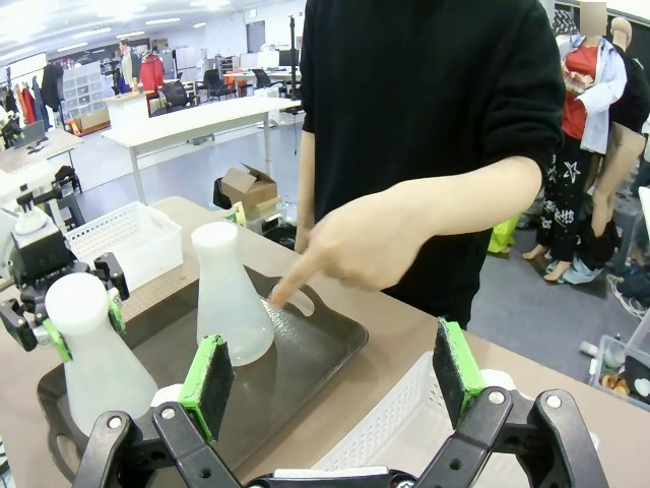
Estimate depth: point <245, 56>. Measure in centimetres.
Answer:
The camera is 536.8 centimetres from point <245, 56>.
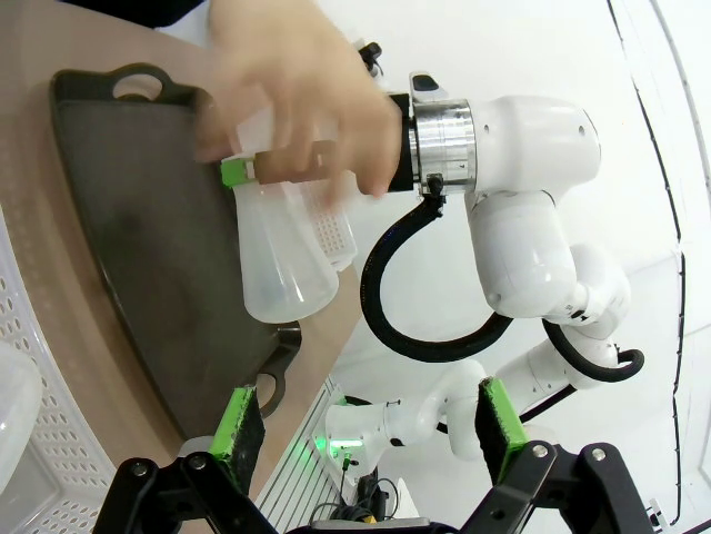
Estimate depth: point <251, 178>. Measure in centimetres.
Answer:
The camera is 35.1 centimetres from point <251, 178>.
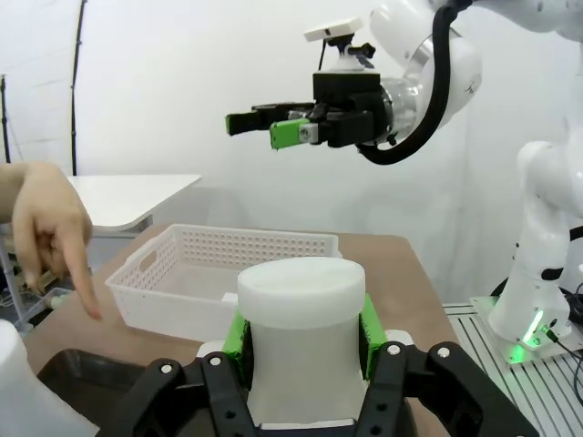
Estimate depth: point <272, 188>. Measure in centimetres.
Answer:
The camera is 141.6 centimetres from point <272, 188>.
